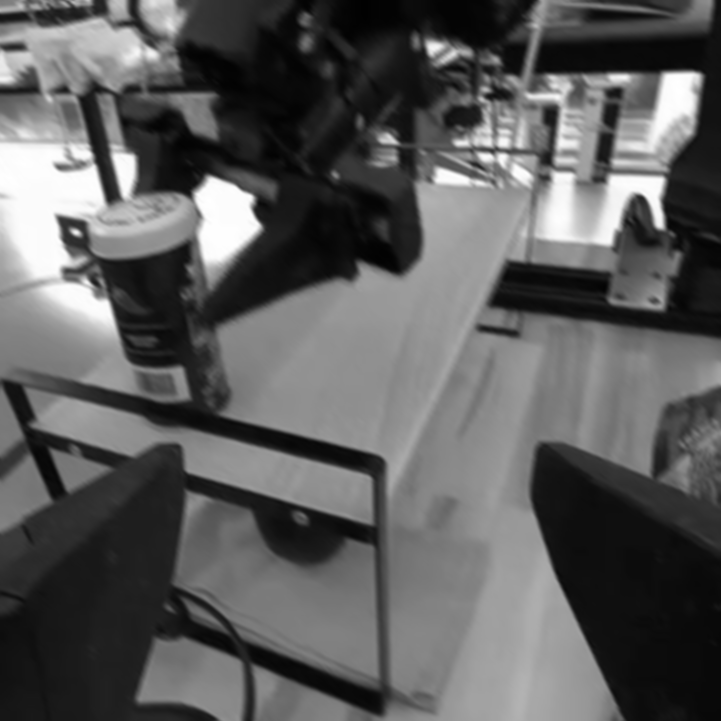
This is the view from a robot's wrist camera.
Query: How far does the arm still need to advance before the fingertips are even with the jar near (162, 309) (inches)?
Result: ~7.0 inches
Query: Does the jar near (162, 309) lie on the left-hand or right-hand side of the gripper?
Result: left
